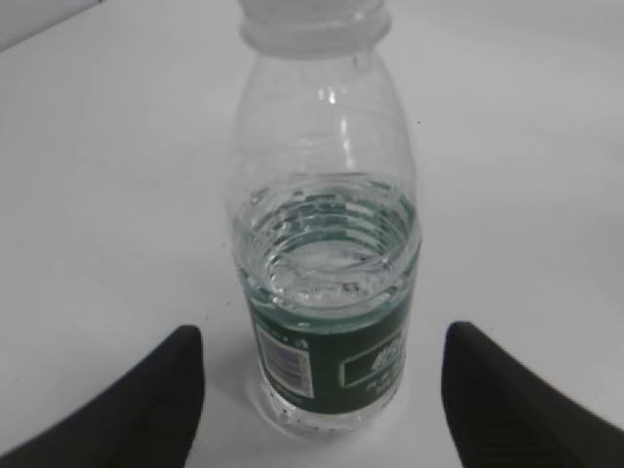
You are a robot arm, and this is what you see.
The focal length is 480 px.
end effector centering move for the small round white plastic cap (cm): 3 to the left, 8 up
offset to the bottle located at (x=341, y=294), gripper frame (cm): 1 to the right, 1 up, 2 forward
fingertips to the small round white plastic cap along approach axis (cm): 40
